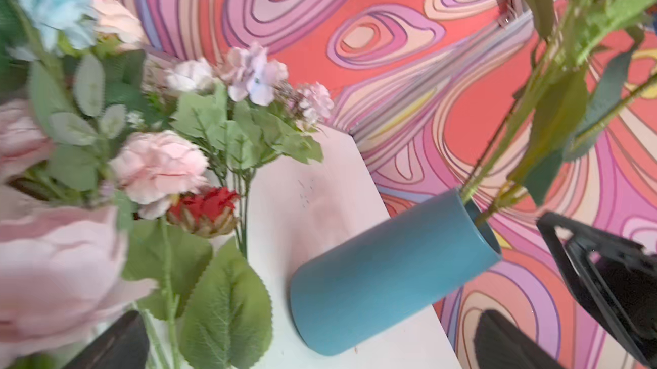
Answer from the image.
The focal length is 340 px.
which direction does the blue vase need to be dragged to reach the green leaf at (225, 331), right or left?
A. left
B. right
A. left

The green leaf won't move. To reach it, does the blue vase go up or down in the image?
A. up
B. down
B. down

